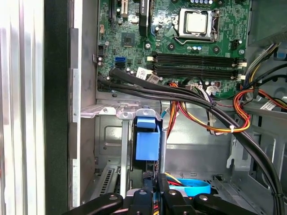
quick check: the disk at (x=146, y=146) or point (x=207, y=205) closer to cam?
point (x=207, y=205)
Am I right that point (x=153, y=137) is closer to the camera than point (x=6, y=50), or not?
yes
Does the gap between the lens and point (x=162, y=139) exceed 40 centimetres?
no
